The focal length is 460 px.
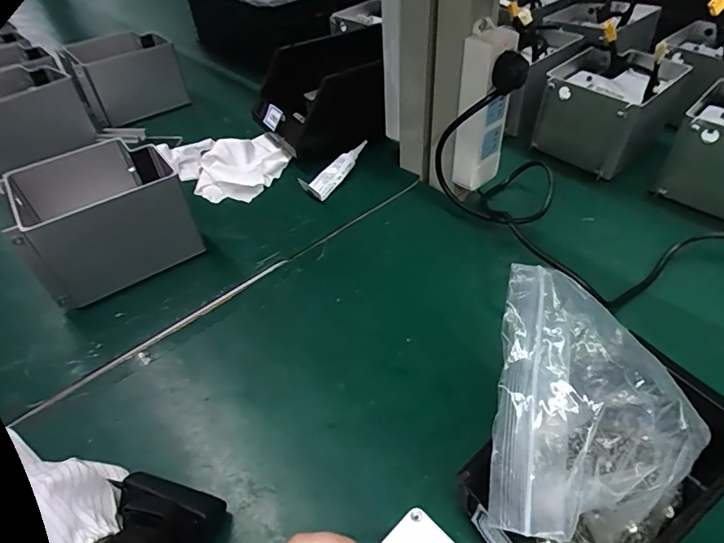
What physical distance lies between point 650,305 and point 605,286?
0.04 metres

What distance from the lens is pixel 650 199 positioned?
23.12 inches

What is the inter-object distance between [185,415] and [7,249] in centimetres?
35.0

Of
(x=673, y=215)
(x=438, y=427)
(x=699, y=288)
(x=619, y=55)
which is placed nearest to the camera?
(x=438, y=427)

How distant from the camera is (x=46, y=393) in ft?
1.37

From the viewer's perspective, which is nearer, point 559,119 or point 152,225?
point 152,225

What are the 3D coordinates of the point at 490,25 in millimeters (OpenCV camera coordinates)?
(132, -252, 473)

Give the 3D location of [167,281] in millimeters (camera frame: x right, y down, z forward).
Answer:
(-216, 11, 512)

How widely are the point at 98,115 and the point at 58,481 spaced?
0.68 metres

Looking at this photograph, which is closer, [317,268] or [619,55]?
[317,268]

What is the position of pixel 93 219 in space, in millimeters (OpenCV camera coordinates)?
(-259, -50, 444)

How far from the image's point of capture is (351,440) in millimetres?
382

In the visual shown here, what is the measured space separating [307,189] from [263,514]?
38.8 cm

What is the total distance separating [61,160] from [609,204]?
0.64 metres

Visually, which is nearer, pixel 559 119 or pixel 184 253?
pixel 184 253

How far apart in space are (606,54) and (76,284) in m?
0.72

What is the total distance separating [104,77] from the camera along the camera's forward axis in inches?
28.10

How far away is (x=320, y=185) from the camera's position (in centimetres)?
61.6

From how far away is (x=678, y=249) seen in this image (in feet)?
1.65

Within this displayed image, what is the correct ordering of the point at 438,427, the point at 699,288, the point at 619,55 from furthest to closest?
the point at 619,55, the point at 699,288, the point at 438,427

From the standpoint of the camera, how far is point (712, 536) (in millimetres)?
311

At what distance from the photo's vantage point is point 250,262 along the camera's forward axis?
0.52 metres

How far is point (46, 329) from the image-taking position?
0.47 m
